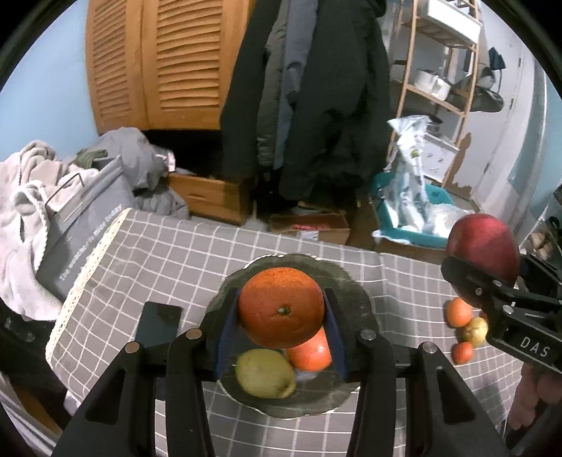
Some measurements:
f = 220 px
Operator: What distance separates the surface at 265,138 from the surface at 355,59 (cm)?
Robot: Between the surface at 265,138 and the surface at 355,59, the distance is 32.3 centimetres.
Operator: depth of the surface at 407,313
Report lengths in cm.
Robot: The camera sees the surface at 407,313 at a depth of 32.5 centimetres.
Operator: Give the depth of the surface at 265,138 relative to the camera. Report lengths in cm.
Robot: The z-distance from the camera to the surface at 265,138 is 53.0 centimetres.
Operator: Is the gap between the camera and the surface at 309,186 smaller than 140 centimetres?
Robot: yep
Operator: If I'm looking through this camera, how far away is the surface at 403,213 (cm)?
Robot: The surface at 403,213 lies at roughly 57.1 centimetres from the camera.
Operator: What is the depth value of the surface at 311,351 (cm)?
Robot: The surface at 311,351 appears at a camera distance of 24.2 centimetres.
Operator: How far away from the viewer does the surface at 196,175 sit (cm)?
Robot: Seen from the camera, the surface at 196,175 lies at a depth of 86.5 centimetres.
